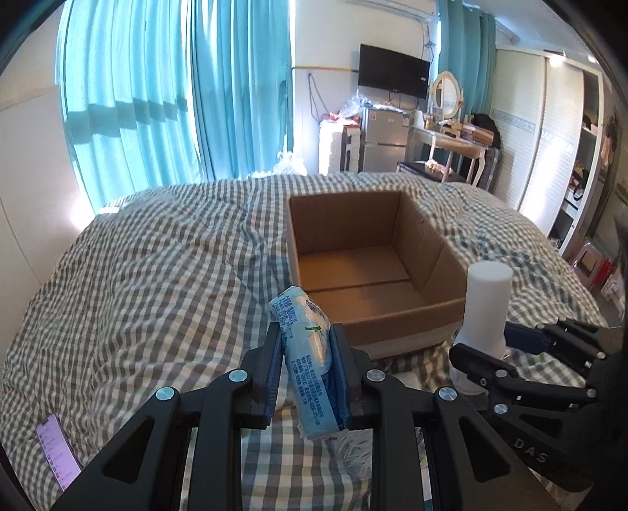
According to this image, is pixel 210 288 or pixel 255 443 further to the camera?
pixel 210 288

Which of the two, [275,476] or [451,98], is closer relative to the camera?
[275,476]

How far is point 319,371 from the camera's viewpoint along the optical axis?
0.088m

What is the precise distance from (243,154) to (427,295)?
7.521ft

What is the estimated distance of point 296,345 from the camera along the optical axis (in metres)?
0.100

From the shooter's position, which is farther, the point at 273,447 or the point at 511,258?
the point at 511,258

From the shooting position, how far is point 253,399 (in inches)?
2.59

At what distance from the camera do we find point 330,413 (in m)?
0.077

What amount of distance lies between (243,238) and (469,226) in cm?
53.1

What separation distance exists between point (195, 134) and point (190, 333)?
2247 millimetres

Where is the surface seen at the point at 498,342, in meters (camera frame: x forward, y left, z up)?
(0.125, -0.137, -0.052)

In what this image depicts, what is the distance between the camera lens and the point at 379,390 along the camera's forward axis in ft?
0.212

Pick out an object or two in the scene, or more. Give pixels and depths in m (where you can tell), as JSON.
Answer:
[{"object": "grey-checked quilt", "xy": [157, 275], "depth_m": 0.293}, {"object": "phone", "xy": [57, 456]}, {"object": "white bottle", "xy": [485, 311], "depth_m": 0.121}, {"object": "light blue tissue pack", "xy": [308, 354], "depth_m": 0.095}]

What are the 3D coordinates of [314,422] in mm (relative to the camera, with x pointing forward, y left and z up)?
(77, -3, -57)

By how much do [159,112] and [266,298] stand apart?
1574 mm

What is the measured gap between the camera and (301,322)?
0.350 feet

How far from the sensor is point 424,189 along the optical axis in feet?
1.963

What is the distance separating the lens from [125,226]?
38.9 cm
